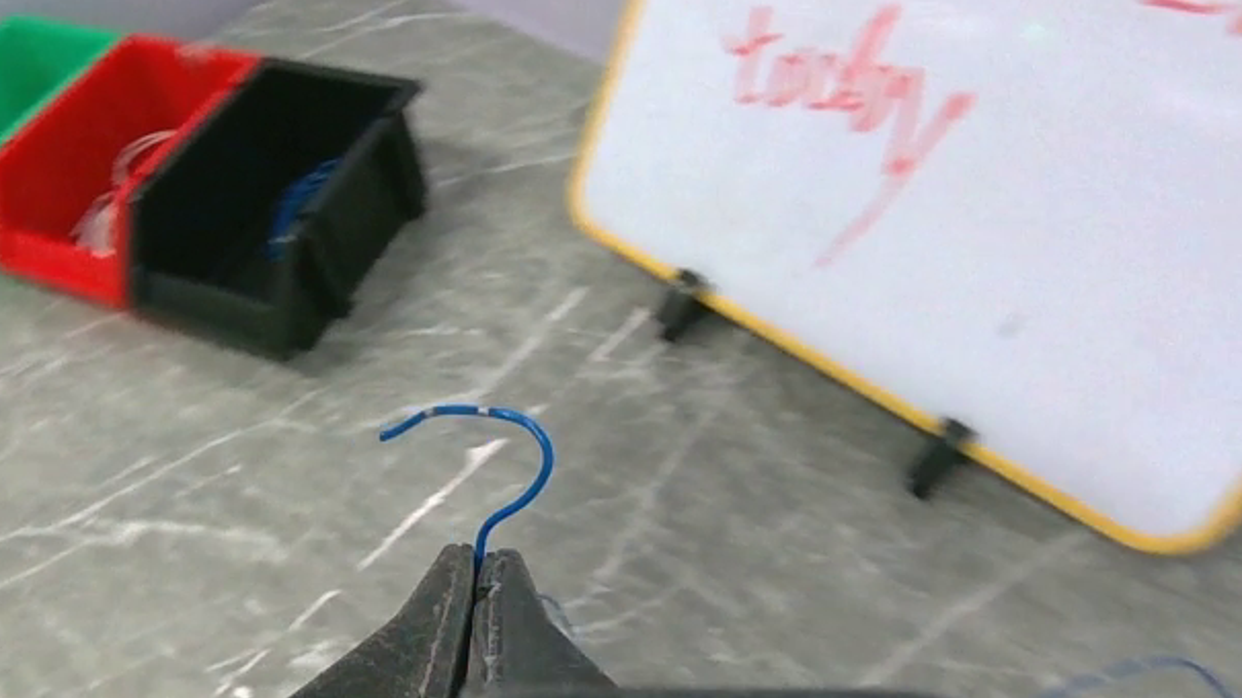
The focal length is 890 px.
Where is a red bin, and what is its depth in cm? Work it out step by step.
Pixel: (83, 152)
Endpoints: (33, 280), (164, 38)
Size in the image = √((164 - 33)² + (280 - 38)²) = 275 px
Physical size ≈ 18.6 cm
Depth = focal length × physical size / size in the image = 890 × 18.6 / 275 = 60.2 cm
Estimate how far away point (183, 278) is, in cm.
54.7
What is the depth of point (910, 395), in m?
0.403
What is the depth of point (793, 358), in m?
0.465
